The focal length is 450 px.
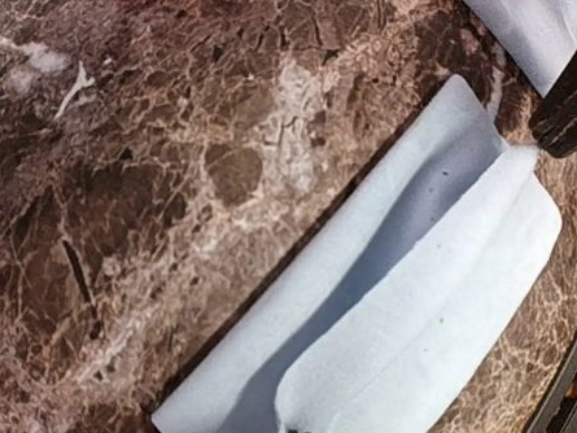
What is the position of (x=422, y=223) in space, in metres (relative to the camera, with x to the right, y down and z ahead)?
(0.038, 0.002, 0.124)

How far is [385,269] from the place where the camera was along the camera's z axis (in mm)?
120

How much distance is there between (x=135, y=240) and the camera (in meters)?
0.110

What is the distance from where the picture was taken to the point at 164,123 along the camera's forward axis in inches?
4.54

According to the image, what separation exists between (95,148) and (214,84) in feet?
0.122

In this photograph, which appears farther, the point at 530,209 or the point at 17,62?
the point at 530,209

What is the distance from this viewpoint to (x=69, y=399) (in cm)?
10.0

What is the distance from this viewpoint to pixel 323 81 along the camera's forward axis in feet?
0.416

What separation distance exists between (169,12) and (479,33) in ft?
0.354

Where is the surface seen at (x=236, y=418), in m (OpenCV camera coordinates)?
(-0.013, 0.052, 0.107)

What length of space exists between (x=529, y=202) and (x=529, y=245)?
0.015 m

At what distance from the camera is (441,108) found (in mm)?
131

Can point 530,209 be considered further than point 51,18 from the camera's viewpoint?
Yes

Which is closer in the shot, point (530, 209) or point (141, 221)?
point (141, 221)

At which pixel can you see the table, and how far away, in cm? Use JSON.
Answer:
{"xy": [131, 227], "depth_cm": 11.0}

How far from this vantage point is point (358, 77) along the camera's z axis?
129 mm

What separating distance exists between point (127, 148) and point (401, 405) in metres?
0.105

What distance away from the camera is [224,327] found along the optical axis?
0.367ft
